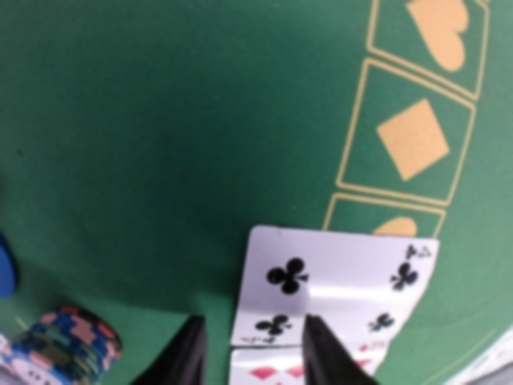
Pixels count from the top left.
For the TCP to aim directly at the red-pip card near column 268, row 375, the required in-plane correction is 0.007 meters to the right and 0.044 meters down.
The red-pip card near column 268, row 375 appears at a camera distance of 0.113 meters.
